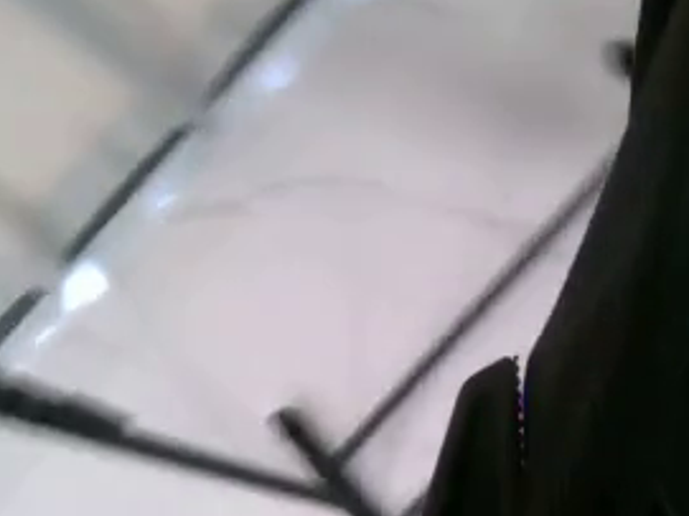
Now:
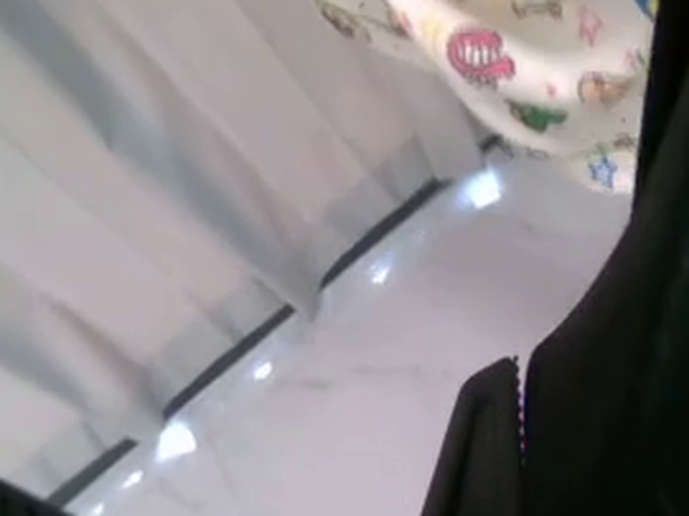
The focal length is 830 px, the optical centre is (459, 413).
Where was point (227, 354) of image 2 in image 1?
[122, 187]
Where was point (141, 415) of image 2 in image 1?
[39, 262]
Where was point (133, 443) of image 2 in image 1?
[40, 293]
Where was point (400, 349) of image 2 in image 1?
[309, 160]
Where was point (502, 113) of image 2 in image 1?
out of view
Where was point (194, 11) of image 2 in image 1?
out of view
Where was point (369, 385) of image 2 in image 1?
[281, 202]
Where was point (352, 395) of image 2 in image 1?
[264, 215]
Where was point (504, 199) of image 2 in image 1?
out of view
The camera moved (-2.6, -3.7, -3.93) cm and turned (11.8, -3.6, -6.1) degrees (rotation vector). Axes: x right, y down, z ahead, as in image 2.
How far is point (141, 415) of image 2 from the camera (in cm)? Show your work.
Match in image 1: (39, 262)
Lens distortion: small
Without the rotation = (39, 262) rotated by (-11.8, 3.6, 6.1) degrees = (119, 397)
Shift in x = 119 - 141 = -22 px
Pixels from centre = 119 - 459 = -340 px
Depth = (focal length * move right - pixels from centre * move ahead) / shift = (830 * (-2.6) - (-340) * (-3.93)) / (-22) = (-2158 - 1336.2) / (-22) = -3494.2 / (-22) = 158.8 cm
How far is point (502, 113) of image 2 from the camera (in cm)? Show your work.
Match in image 1: out of view, so can't triangulate
Depth: about 64.8 cm
